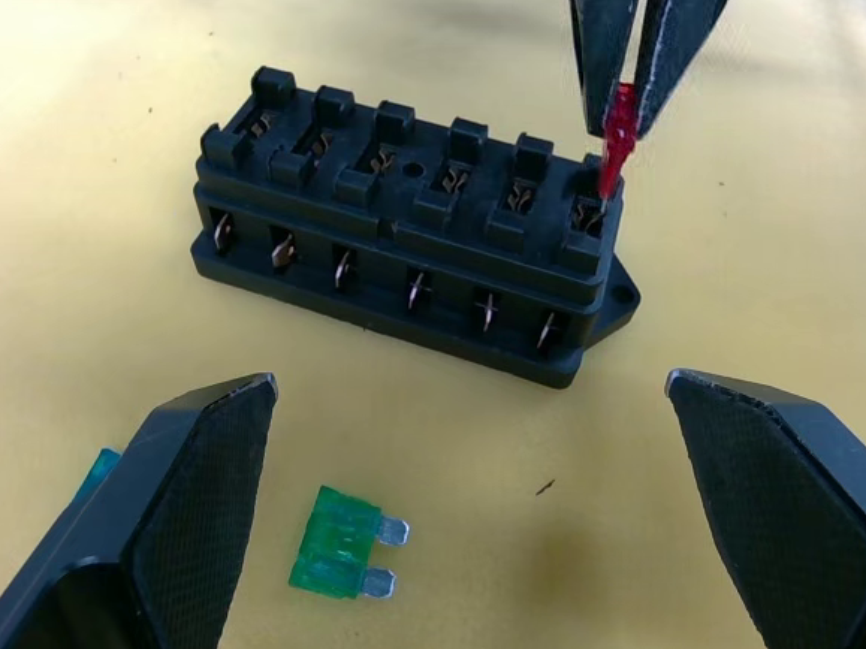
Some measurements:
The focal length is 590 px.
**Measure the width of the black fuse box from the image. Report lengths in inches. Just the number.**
2.0

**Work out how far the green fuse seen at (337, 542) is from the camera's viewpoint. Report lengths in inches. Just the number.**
4.2

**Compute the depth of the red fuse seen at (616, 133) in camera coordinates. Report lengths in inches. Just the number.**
4.0

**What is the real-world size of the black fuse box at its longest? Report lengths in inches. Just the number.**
4.1

